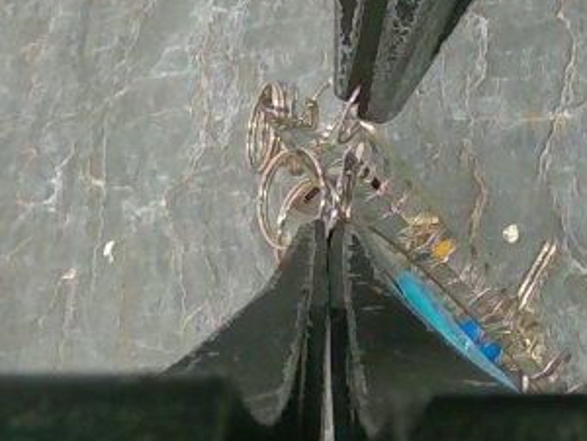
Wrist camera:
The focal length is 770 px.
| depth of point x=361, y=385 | 8 cm. |
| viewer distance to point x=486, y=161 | 33 cm. |
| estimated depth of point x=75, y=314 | 40 cm. |
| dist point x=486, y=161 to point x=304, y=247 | 21 cm. |
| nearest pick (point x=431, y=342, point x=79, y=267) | Point x=431, y=342. |
